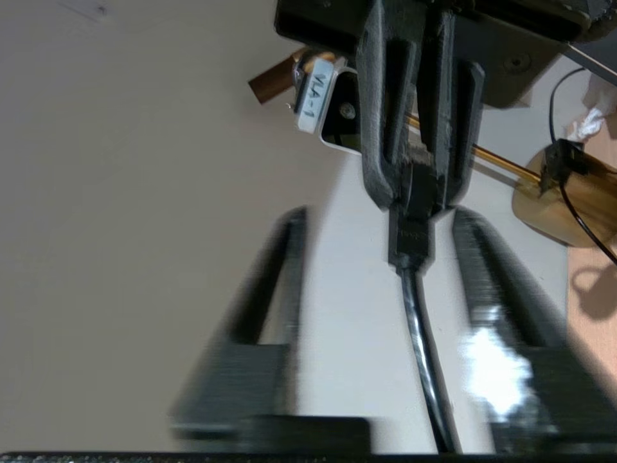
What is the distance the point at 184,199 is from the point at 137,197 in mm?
49

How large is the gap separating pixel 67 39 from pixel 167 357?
1.362 feet

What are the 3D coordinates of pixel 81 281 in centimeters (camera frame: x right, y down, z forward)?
(-22.5, 5.0, 43.2)

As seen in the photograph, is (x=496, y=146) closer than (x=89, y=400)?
No

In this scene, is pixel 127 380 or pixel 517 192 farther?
pixel 517 192

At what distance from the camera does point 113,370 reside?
1.327 ft

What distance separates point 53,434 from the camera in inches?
14.71

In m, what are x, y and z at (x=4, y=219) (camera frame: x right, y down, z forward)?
(-0.303, -0.012, 0.442)

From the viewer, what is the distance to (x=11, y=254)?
43.0cm

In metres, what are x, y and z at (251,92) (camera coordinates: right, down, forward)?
(-0.078, -0.193, 0.588)

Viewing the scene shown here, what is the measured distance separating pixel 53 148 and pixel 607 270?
27.76 inches

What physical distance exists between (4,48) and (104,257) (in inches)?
11.37

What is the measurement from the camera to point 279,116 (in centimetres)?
58.2

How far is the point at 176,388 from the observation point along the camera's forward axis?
409 mm

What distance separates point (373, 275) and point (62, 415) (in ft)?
1.124

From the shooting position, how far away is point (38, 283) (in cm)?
42.3

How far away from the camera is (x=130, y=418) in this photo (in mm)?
390

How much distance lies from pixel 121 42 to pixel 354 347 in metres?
0.489

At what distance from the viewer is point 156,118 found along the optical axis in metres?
0.532

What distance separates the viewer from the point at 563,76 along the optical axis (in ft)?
2.274
